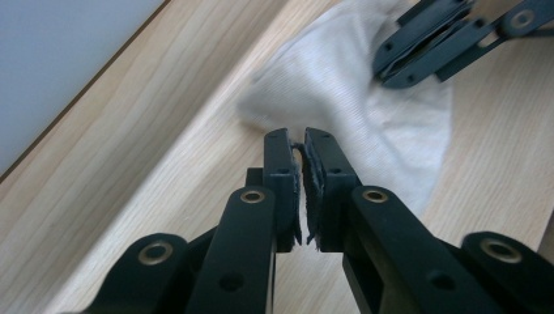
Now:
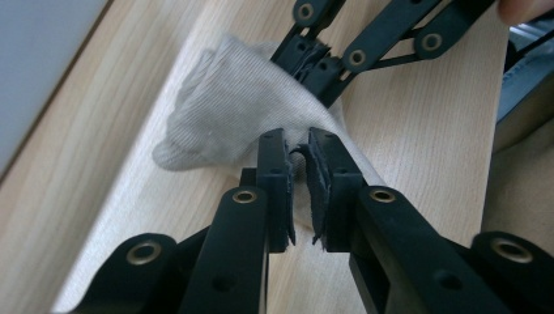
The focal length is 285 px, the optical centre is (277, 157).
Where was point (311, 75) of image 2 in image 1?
[456, 34]
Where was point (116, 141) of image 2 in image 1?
[219, 58]
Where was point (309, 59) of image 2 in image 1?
[458, 16]
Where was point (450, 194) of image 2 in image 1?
[520, 197]
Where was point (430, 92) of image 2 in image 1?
[523, 96]
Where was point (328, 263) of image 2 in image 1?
hidden
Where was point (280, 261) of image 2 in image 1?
hidden
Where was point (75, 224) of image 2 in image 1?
[165, 125]
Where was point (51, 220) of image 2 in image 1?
[144, 115]
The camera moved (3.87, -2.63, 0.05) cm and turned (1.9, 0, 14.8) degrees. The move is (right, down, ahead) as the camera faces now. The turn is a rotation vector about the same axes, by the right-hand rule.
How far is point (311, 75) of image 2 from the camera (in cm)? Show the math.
Same point in image 1: (456, 34)
Lens distortion: small
Without the rotation = (456, 34) rotated by (-1.9, 0, -14.8) degrees = (418, 4)
Shift in x = 418 - 311 = 107 px
Pixels from centre = 418 - 277 = 141 px
Depth = (focal length × move right - pixels from centre × move ahead) / shift = (285 × 3.87 - 141 × 0.05) / 107 = (1102.95 - 7.05) / 107 = 1095.9 / 107 = 10.2 cm
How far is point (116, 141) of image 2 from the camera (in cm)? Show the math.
Same point in image 1: (219, 58)
Lens distortion: small
Without the rotation = (219, 58) rotated by (-1.9, 0, -14.8) degrees = (198, 86)
Shift in x = 198 - 116 = 82 px
Pixels from centre = 198 - 277 = -79 px
Depth = (focal length × move right - pixels from centre × move ahead) / shift = (285 × 3.87 - (-79) × 0.05) / 82 = (1102.95 - (-3.95)) / 82 = 1106.9 / 82 = 13.5 cm
